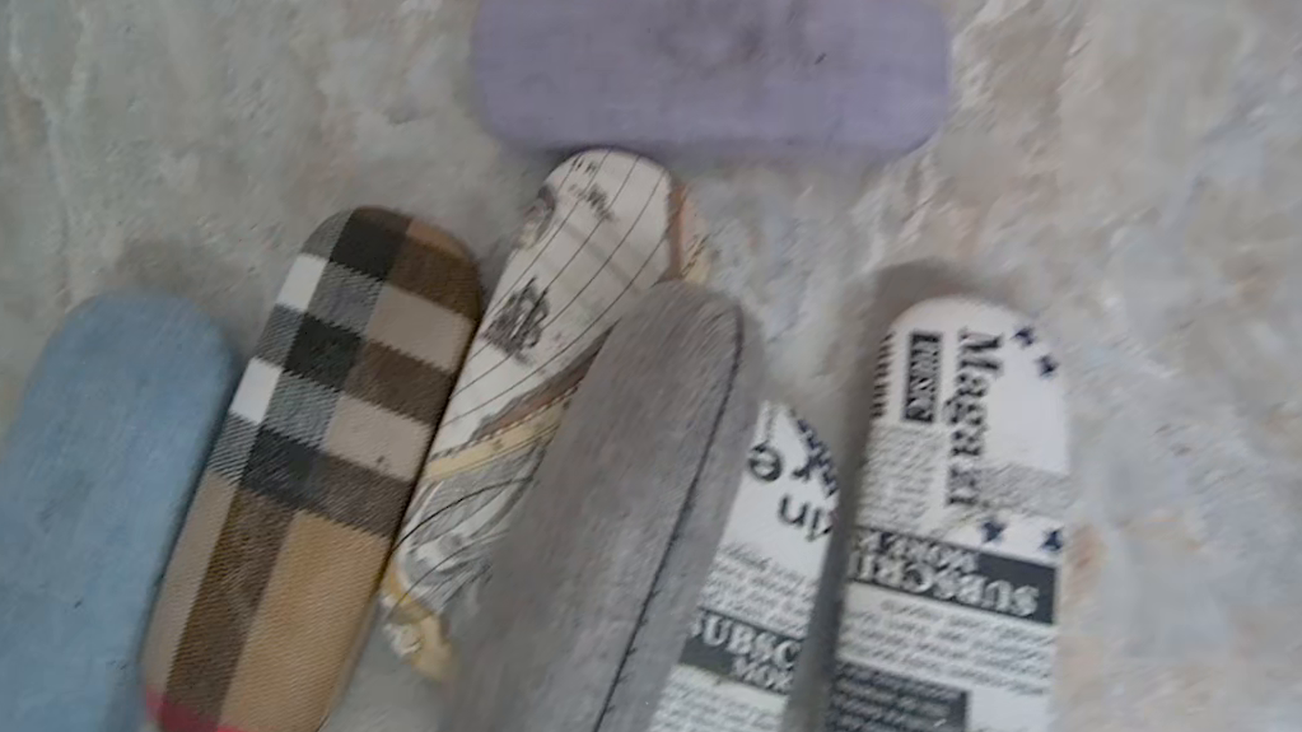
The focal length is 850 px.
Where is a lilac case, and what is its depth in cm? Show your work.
Location: (649, 52)
Edge pixels: (472, 47), (948, 64)
Apparent size = sqrt((948 - 472)**2 + (64 - 47)**2) = 476 px
Physical size ~ 15.9 cm
Distance = focal length * physical size / apparent size = 850 * 15.9 / 476 = 28.4 cm
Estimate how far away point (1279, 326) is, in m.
0.296
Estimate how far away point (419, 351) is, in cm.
26.1
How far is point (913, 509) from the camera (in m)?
0.249
